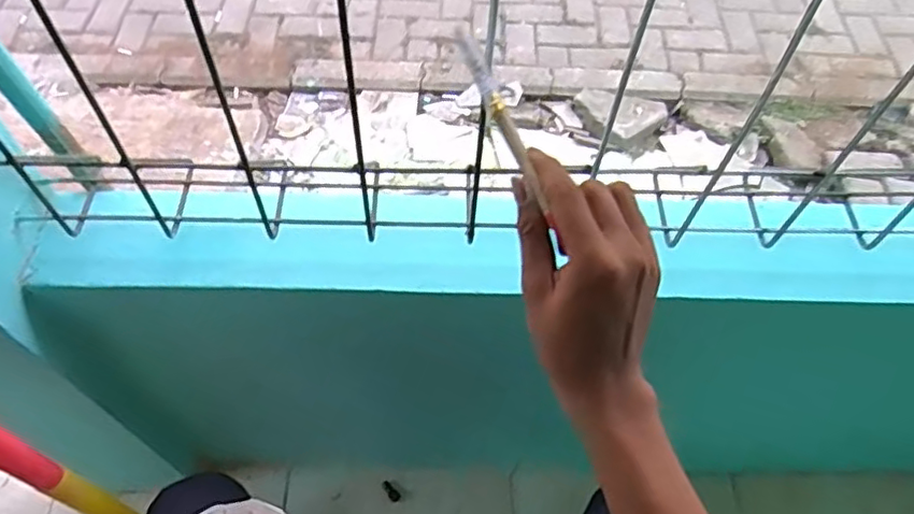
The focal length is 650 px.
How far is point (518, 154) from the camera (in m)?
0.386
